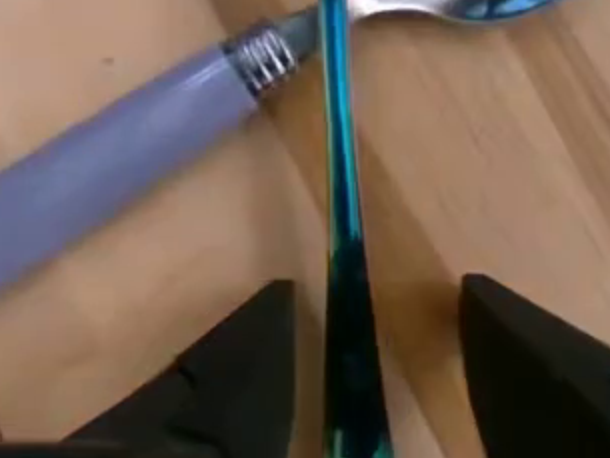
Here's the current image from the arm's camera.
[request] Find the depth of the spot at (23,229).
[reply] ~4.2 inches
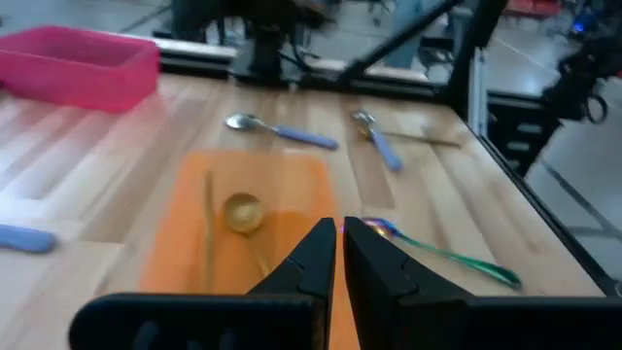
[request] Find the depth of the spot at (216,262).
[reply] ~10.6 inches
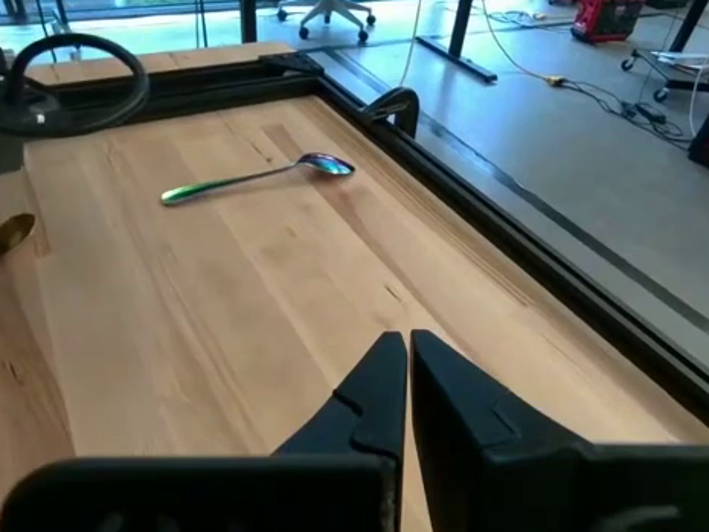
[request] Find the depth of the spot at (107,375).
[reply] ~11.2 inches
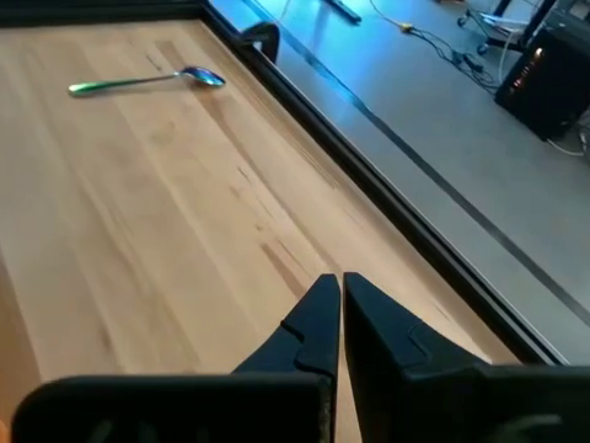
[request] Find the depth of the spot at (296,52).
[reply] ~96.8 inches
